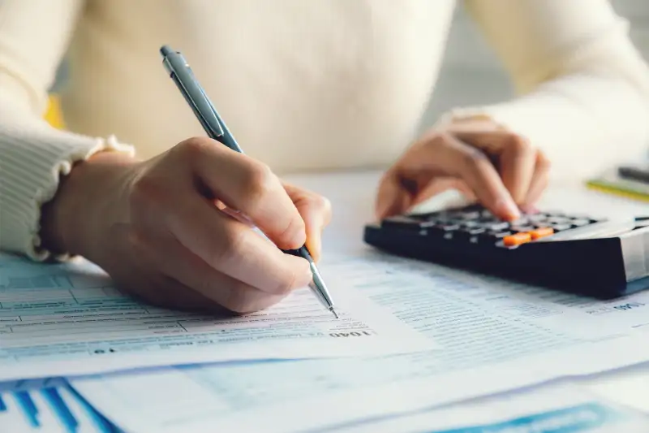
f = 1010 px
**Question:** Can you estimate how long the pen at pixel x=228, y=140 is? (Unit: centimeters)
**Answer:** 13.2

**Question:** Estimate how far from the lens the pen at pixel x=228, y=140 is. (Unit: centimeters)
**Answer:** 41.2

